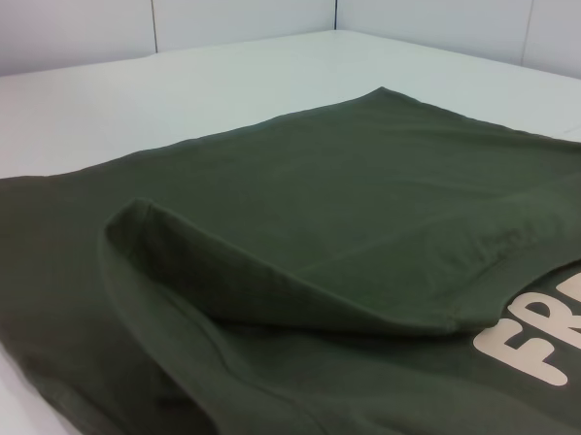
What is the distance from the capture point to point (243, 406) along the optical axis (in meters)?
0.251

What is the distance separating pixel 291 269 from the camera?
14.43 inches

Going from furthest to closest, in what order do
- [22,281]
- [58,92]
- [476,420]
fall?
1. [58,92]
2. [22,281]
3. [476,420]

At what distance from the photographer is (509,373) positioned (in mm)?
285

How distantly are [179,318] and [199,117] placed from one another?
384mm

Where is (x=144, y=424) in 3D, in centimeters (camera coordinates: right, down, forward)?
(-6.2, 8.8, 25.2)

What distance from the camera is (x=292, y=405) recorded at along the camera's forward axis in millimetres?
254

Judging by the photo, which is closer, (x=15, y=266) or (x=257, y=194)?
(x=15, y=266)

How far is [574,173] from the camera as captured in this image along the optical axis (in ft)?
1.670

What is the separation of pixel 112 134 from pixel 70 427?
39.1 centimetres

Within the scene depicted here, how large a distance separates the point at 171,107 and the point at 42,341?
16.51 inches

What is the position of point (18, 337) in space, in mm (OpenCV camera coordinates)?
(-138, 61, 304)

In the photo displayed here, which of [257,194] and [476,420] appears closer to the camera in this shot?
[476,420]

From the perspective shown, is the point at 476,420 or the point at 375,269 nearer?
the point at 476,420

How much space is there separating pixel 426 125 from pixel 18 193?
0.395 m

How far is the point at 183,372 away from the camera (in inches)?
10.50

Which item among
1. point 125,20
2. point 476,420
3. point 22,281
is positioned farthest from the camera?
point 125,20

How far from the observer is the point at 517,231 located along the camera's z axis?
40.7 centimetres

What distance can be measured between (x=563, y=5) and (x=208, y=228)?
0.666 meters

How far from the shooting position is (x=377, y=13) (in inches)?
42.27

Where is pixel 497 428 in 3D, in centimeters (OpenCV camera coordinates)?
(8.7, 8.9, 25.2)

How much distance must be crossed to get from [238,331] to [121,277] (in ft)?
0.215

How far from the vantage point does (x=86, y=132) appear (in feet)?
1.946
